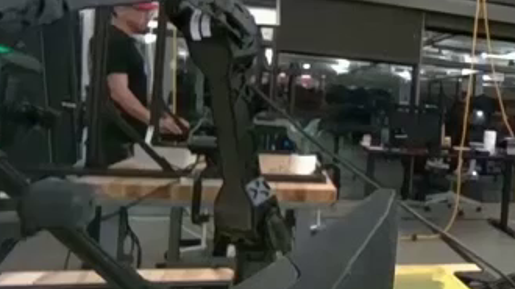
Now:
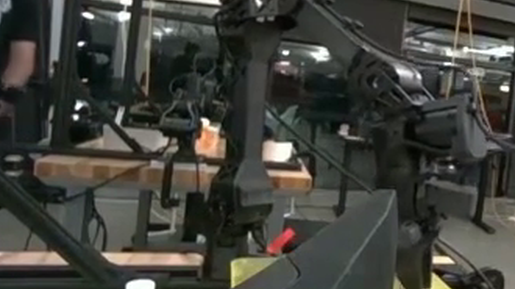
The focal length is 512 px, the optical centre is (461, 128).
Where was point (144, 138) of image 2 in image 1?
[173, 156]
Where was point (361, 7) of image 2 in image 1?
[378, 18]
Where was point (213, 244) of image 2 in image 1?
[243, 258]
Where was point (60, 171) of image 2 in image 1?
[94, 191]
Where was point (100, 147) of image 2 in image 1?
[132, 167]
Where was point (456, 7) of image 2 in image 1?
[473, 13]
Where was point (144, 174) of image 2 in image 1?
[174, 191]
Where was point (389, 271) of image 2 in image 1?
on the gripper
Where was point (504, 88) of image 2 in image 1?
out of view
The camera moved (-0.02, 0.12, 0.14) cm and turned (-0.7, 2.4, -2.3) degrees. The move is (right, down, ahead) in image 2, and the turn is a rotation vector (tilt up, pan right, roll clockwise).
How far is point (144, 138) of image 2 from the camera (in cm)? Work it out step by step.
Match in image 1: (173, 156)
Lens distortion: small
Corrected for the turn = (173, 156) rotated by (0.7, -2.4, 2.3) degrees = (143, 138)
Shift in x = 143 − 144 = -1 px, too small to triangulate
Estimated depth ≈ 182.3 cm
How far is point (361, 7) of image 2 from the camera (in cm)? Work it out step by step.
Match in image 1: (378, 18)
Lens distortion: small
Corrected for the turn = (378, 18) rotated by (0.7, -2.4, 2.3) degrees = (360, 7)
Shift in x = 360 − 361 = -1 px, too small to triangulate
Estimated depth ≈ 477.3 cm
